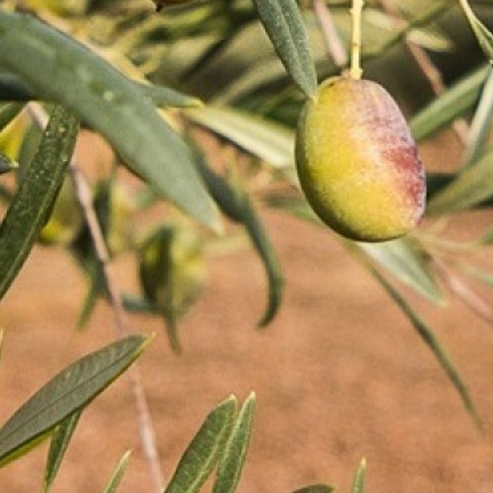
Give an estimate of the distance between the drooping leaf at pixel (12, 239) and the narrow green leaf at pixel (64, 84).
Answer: Looks like 0.076 metres.
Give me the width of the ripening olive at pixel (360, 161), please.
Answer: 0.016 metres wide.
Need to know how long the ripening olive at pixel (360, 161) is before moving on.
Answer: My estimate is 0.023 metres.
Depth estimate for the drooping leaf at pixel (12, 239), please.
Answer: Its depth is about 0.274 metres.
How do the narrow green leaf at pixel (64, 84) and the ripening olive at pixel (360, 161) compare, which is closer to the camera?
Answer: The narrow green leaf is closer to the camera.
